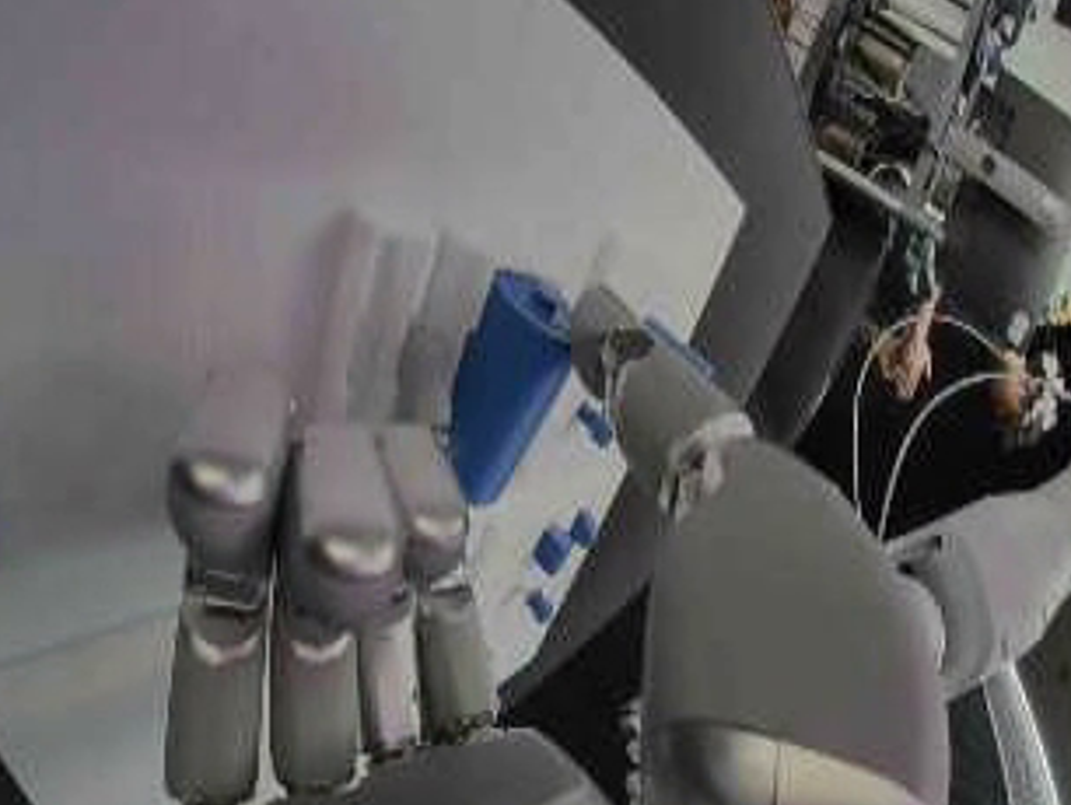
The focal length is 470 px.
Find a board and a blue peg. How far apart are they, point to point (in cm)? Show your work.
Board: at (201, 50), depth ≈ 6.7 cm
Blue peg: at (509, 379), depth ≈ 14.6 cm
Difference across the image ≈ 7.5 cm
Depth difference = 14.6 − 6.7 = 7.9 cm
Total distance = √(difference across the image² + depth difference²) = √(7.5² + 7.9²) = 10.9 cm
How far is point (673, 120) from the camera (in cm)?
18.2
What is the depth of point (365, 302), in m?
0.127
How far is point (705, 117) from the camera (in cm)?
19.8
